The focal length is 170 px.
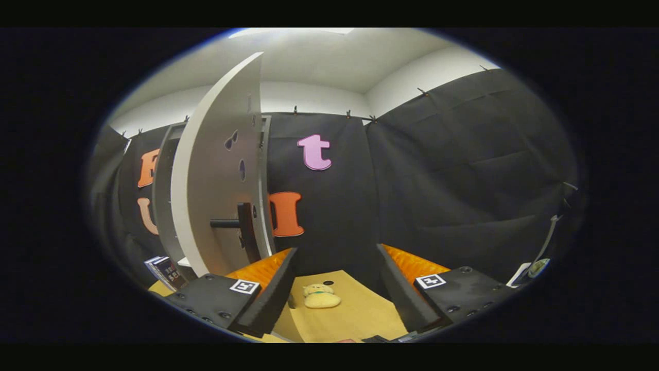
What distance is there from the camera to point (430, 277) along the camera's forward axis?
77 mm

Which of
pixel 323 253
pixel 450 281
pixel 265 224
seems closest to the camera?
pixel 450 281

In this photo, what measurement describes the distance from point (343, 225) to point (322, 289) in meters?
0.480

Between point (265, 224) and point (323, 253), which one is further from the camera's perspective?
point (323, 253)

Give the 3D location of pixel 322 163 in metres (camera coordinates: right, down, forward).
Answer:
(-0.066, -0.216, 1.073)

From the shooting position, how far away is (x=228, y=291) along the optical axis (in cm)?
6.3

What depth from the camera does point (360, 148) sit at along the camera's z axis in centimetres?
116.0

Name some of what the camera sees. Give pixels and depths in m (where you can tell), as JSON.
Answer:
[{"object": "yellow table", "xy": [355, 314], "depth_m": 0.525}, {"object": "dark box", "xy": [166, 271]}]

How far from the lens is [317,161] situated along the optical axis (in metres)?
1.064

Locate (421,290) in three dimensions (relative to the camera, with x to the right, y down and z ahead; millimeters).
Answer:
(49, 63, 69)

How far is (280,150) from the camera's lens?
99.5cm

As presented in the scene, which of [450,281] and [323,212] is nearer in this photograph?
[450,281]

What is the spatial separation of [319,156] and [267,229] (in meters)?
0.728

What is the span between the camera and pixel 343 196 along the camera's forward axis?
1082 millimetres

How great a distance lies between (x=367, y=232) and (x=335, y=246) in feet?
0.789

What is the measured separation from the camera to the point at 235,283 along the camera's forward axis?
0.072 meters

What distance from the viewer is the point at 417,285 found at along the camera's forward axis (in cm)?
7.5

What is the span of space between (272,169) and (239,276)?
951 millimetres
